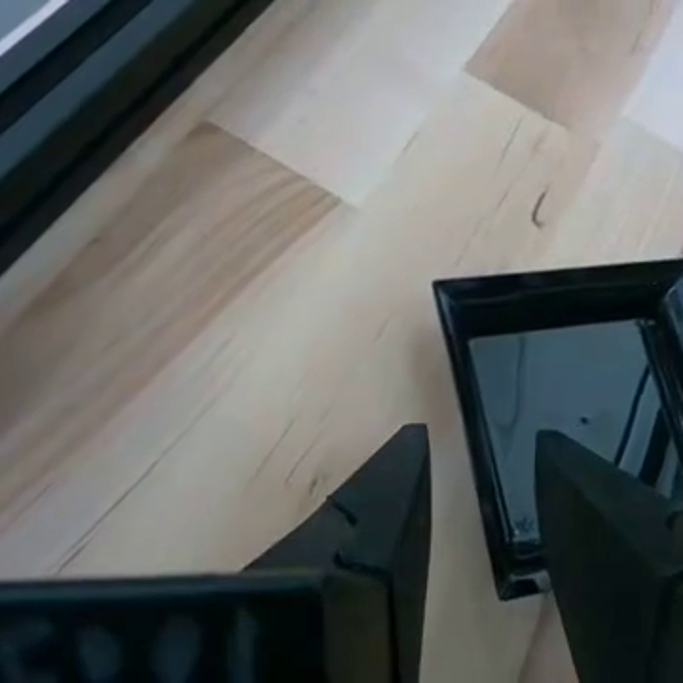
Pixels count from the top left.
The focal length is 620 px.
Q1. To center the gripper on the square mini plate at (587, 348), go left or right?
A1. Right.

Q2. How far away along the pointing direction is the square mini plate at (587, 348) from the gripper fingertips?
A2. Approximately 0.034 m.

